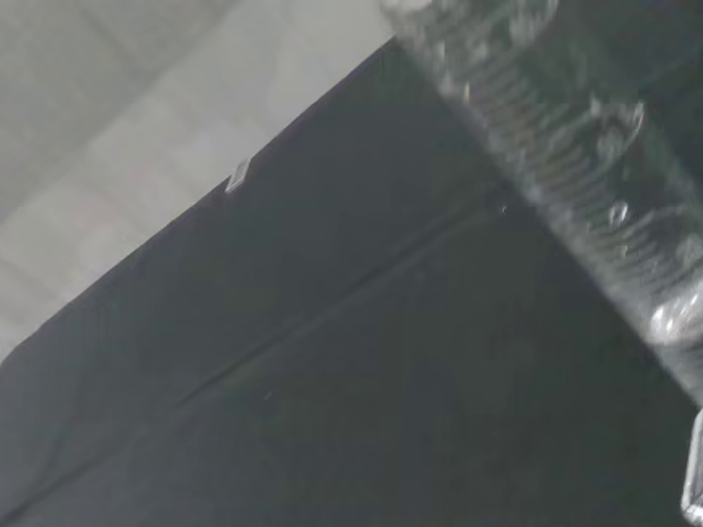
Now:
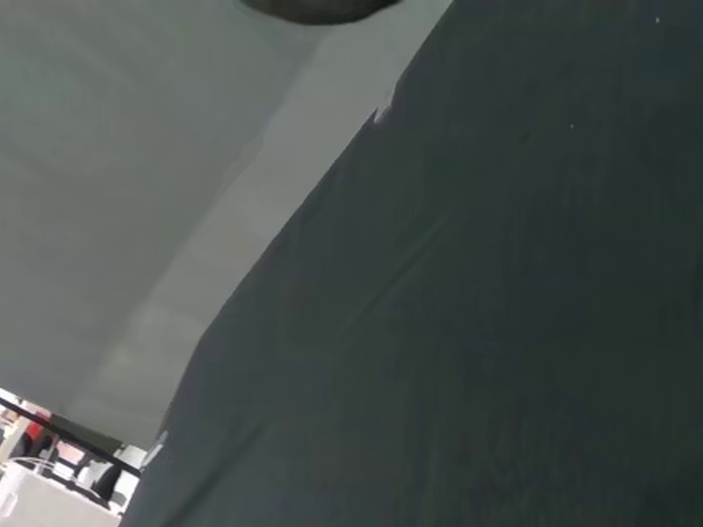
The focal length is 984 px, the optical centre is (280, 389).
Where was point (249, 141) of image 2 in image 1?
[75, 148]
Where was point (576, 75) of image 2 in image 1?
[429, 225]
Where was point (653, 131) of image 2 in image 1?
[493, 305]
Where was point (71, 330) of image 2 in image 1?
out of view
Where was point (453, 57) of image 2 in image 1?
[312, 156]
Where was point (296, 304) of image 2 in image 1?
[131, 350]
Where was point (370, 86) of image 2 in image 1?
[204, 125]
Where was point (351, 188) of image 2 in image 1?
[198, 248]
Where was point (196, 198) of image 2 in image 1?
[9, 191]
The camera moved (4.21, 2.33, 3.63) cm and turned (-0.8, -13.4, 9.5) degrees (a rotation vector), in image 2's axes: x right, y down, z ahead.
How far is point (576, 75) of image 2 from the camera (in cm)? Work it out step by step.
In image 1: (429, 225)
Lens distortion: small
With the camera's turn undone = (429, 225) rotated by (0.8, 13.4, -9.5) degrees = (644, 156)
Parallax in y = 156 - 75 = 81 px
Pixels from centre = 156 - 389 = -233 px
Depth = (focal length · move down - pixels from centre · move ahead) / parallax = (984 · 2.33 - (-233) · 3.63) / 81 = (2292.72 - (-845.79)) / 81 = 3138.51 / 81 = 38.7 cm
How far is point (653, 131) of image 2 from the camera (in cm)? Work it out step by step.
In image 1: (493, 305)
Lens distortion: small
With the camera's turn undone = (493, 305) rotated by (0.8, 13.4, -9.5) degrees = (731, 227)
Parallax in y = 227 - 131 = 96 px
Pixels from centre = 227 - 389 = -162 px
Depth = (focal length · move down - pixels from centre · move ahead) / parallax = (984 · 2.33 - (-162) · 3.63) / 96 = (2292.72 - (-588.06)) / 96 = 2880.78 / 96 = 30.0 cm
